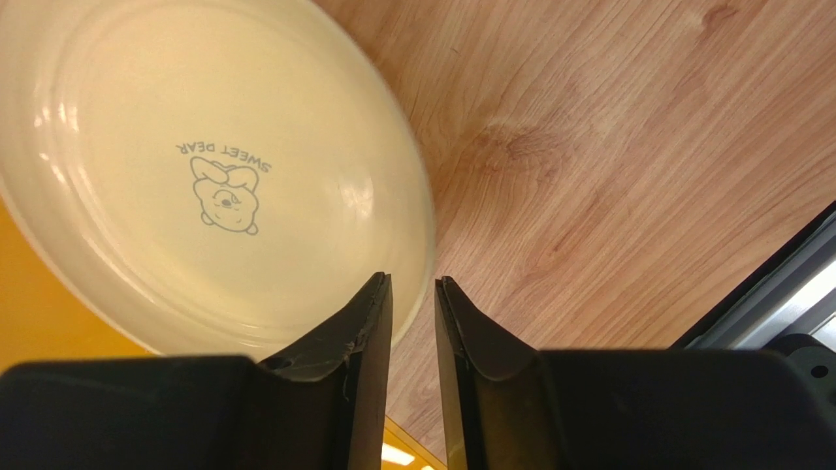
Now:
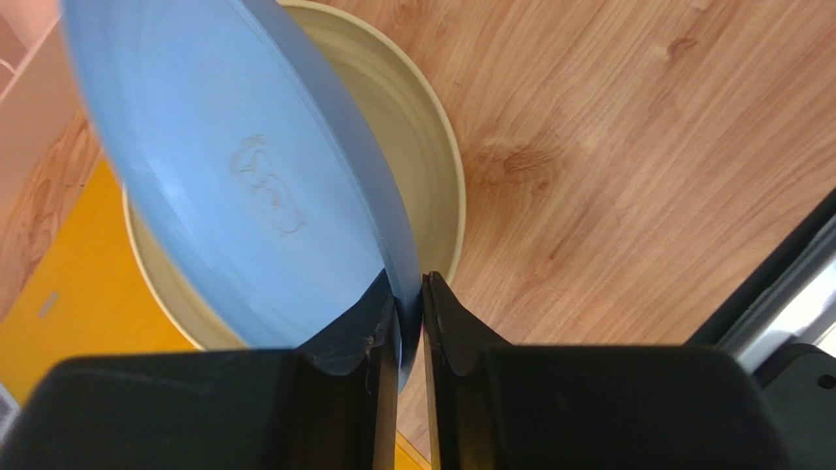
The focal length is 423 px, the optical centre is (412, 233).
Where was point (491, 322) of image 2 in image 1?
[492, 317]
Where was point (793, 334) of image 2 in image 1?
[790, 324]
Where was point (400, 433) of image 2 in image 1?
[391, 420]
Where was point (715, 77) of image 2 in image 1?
[752, 54]
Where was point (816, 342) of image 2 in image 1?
[812, 332]
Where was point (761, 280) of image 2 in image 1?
[767, 272]
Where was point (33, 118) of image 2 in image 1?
out of view
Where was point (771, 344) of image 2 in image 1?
[767, 333]
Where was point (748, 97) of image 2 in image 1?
[784, 79]
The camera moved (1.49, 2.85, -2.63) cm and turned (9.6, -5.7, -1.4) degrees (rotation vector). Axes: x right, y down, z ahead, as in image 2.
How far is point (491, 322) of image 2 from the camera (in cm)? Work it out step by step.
Same point in image 1: (492, 317)
Lens distortion: small
Corrected for the turn = (492, 317) rotated by (-9.6, 5.7, 1.4) degrees = (539, 400)
Shift in y = 400 - 322 = 78 px
Pixels from centre = 400 - 233 = 167 px
Depth = (focal length · move down - pixels from centre · move ahead) / shift = (423 · 2.85 - 167 · (-2.63)) / 78 = (1205.55 - (-439.21)) / 78 = 1644.76 / 78 = 21.1 cm
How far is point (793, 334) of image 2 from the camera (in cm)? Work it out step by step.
Same point in image 1: (790, 324)
Lens distortion: small
Corrected for the turn = (790, 324) rotated by (-9.6, 5.7, 1.4) degrees = (896, 428)
Shift in x = 896 - 793 = 103 px
Pixels from centre = 896 - 412 = 484 px
Depth = (focal length · move right - pixels from centre · move ahead) / shift = (423 · 1.49 - 484 · (-2.63)) / 103 = (630.27 - (-1272.92)) / 103 = 1903.19 / 103 = 18.5 cm
